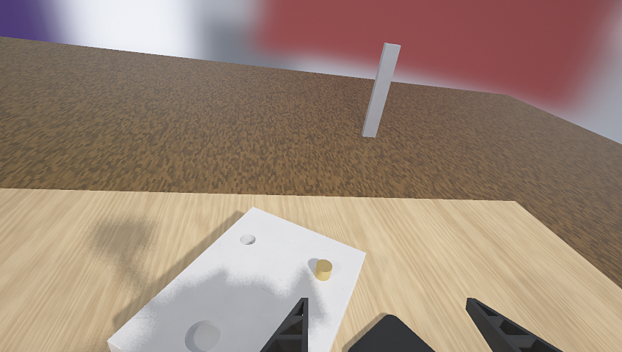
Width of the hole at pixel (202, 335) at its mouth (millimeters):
24
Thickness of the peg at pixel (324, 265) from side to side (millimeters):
15
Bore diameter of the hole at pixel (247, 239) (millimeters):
16
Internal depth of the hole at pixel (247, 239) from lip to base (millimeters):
13
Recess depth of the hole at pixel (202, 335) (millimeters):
5
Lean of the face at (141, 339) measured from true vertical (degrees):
90
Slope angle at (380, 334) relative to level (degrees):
0
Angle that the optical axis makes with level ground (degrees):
31
